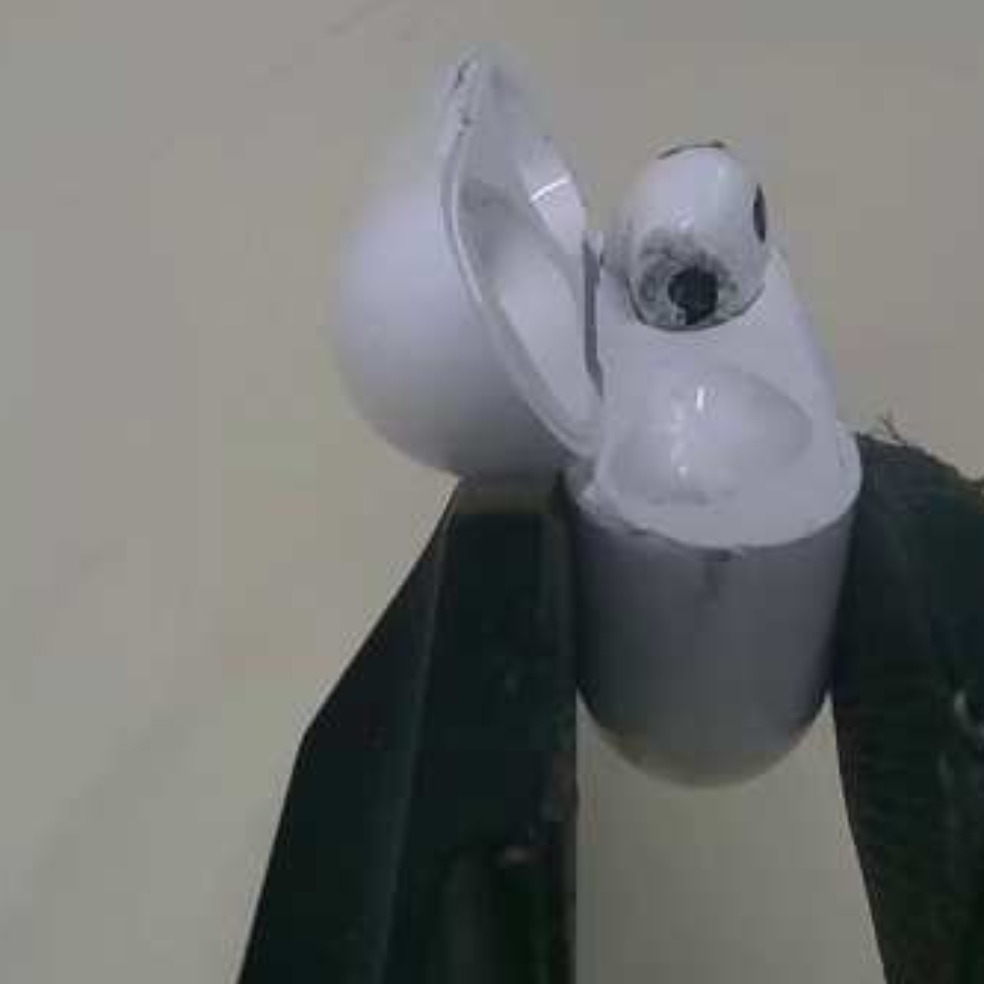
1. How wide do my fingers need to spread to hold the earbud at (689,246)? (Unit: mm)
13 mm
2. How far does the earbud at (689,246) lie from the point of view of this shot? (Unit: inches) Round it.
3 in
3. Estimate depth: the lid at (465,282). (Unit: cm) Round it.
7 cm
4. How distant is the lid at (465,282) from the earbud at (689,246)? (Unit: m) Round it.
0.02 m
